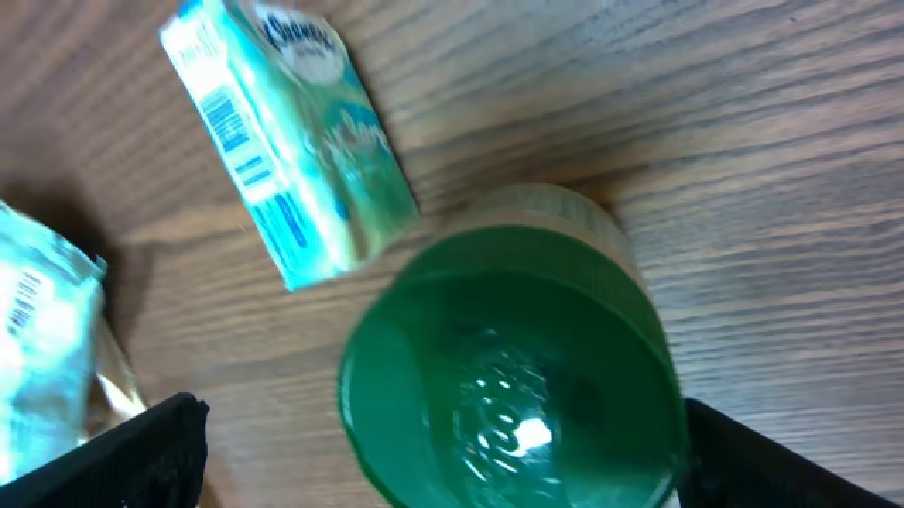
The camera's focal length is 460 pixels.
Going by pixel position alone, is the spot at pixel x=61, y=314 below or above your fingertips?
In the shot, the spot at pixel x=61, y=314 is above the fingertips.
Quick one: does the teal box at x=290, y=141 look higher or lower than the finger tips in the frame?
In the frame, the teal box at x=290, y=141 appears higher than the finger tips.
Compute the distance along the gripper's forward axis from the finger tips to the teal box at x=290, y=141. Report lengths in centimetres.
4.4 centimeters.
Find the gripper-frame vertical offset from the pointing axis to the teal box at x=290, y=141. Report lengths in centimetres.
Go 4.9 centimeters up.
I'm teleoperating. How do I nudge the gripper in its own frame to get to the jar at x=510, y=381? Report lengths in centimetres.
1.1 centimeters to the right, 1.8 centimeters up and 1.0 centimeters back, relative to the hand.
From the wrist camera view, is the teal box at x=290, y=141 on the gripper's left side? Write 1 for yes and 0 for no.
1
